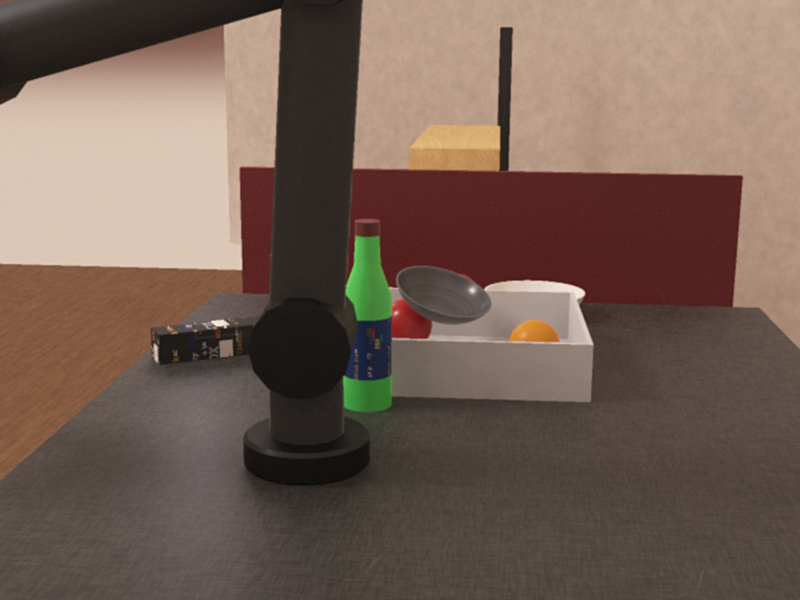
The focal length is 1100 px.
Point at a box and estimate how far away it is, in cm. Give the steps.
Location: (201, 340)
Edges: (204, 322), (208, 358)
Apparent size = √((208 - 204)² + (358 - 322)²) = 36 px
Actual size ≈ 5.1 cm
Distance = focal length · actual size / apparent size = 1100 · 5.1 / 36 = 155.8 cm
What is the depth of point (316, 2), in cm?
102.2
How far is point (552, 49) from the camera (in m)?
5.319
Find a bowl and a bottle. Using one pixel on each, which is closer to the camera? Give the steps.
Bowl: pixel (442, 295), depth ≈ 162.1 cm
Bottle: pixel (372, 325), depth ≈ 132.4 cm
Depths: 132.4 < 162.1
Closer to the camera: bottle
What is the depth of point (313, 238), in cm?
109.0
